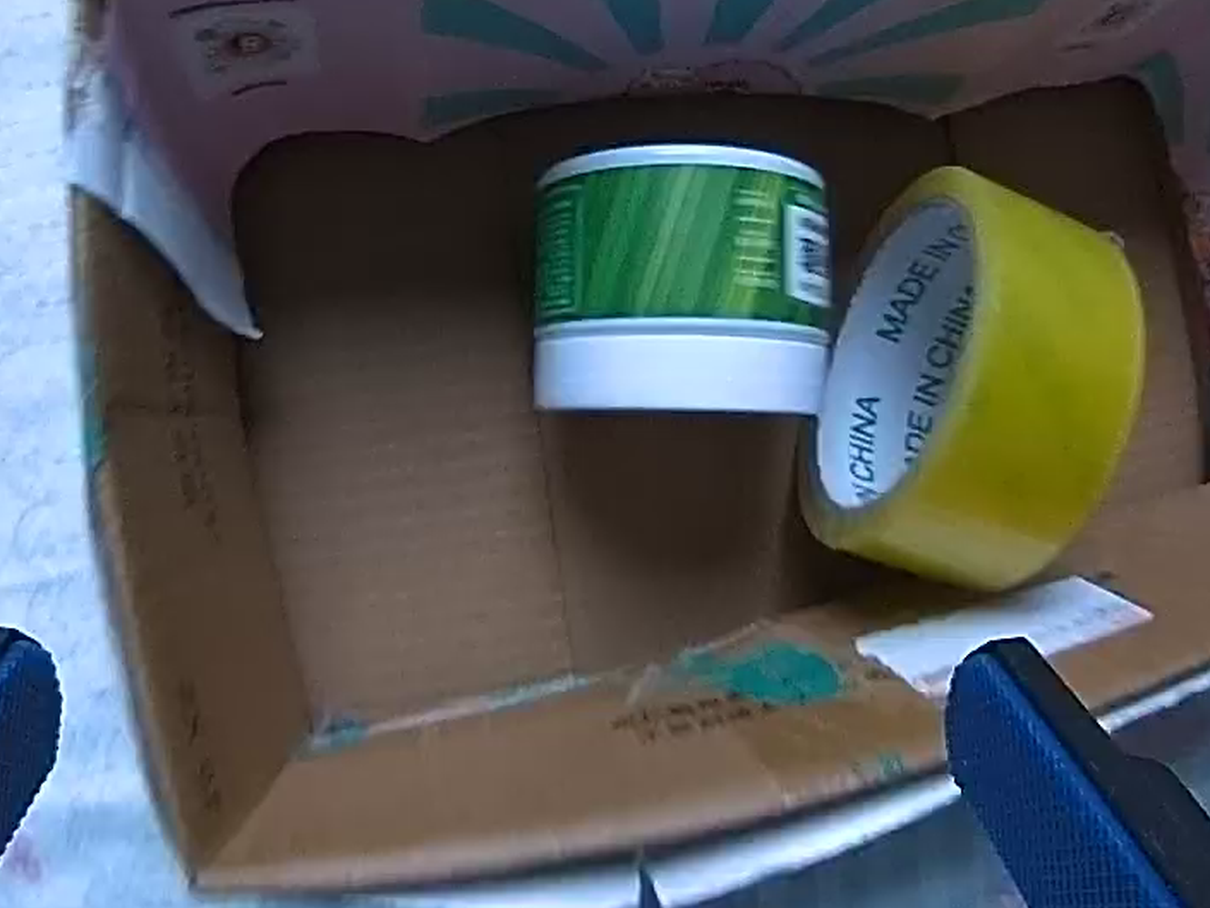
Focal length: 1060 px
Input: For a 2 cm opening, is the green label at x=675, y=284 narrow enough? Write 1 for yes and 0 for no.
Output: 0
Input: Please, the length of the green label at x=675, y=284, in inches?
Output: Approximately 2.4 in.
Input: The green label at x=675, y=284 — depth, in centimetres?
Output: The green label at x=675, y=284 sits about 21.0 cm away.
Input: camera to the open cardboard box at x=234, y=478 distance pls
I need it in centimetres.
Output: 22.9 cm from the camera.
